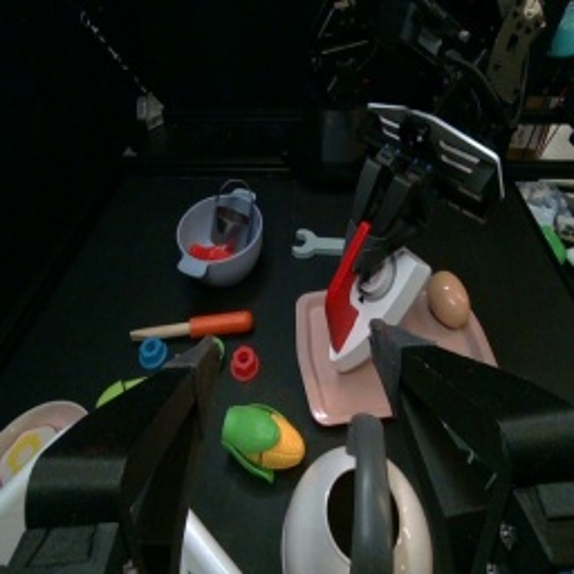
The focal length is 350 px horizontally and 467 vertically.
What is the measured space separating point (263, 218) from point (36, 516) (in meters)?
0.536

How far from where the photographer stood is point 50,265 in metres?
0.522

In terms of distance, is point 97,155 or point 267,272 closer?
point 267,272

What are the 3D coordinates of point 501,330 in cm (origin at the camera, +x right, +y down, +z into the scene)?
(27.0, 3.9, 44.2)

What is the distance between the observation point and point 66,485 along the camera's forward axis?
6.9 cm

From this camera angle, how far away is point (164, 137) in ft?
2.499

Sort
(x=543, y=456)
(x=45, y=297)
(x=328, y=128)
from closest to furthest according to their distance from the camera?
(x=543, y=456)
(x=45, y=297)
(x=328, y=128)

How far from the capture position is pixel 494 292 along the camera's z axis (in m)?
0.478

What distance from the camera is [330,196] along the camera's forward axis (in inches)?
24.27

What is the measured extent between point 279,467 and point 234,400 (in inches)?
3.41

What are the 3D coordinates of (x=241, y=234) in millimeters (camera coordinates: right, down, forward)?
(-68, -60, 510)

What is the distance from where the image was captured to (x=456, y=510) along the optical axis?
101 mm

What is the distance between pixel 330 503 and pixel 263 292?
262 mm

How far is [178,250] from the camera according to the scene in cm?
55.3

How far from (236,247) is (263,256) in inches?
1.80

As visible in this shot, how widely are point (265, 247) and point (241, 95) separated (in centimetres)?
36.2

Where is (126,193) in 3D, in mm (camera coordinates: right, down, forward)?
(-299, -133, 648)

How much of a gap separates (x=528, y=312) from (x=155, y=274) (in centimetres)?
51.8

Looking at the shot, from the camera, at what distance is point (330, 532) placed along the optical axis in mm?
259

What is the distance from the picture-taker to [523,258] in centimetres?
51.3

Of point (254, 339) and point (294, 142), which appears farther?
point (294, 142)

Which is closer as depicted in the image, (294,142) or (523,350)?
(523,350)

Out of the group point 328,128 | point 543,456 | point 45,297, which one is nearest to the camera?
point 543,456
